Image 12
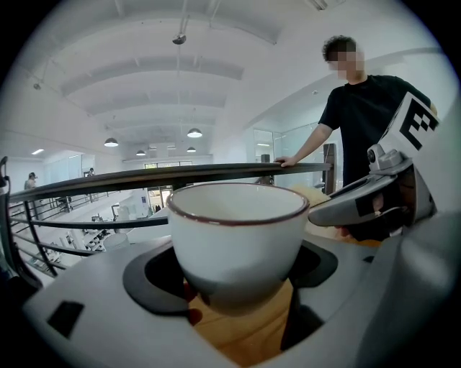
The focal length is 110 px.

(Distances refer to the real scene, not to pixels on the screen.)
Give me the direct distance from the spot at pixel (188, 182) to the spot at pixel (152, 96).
3.89 m.
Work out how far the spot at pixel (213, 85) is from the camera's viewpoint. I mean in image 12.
2.58 m.
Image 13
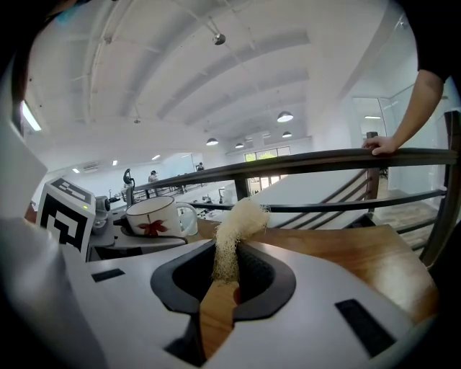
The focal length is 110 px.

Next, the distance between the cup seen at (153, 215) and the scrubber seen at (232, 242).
0.10 m.
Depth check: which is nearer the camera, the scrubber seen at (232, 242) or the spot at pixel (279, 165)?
The scrubber seen at (232, 242).
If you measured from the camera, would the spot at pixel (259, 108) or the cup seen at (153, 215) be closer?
The cup seen at (153, 215).
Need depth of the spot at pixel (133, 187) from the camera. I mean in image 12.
0.35 m.
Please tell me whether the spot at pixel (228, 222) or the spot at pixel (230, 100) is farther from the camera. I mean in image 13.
The spot at pixel (230, 100).
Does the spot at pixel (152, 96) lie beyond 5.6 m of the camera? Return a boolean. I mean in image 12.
False
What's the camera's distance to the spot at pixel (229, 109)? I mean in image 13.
3.73 m.
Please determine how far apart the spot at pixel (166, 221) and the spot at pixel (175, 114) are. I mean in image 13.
4.60 m.
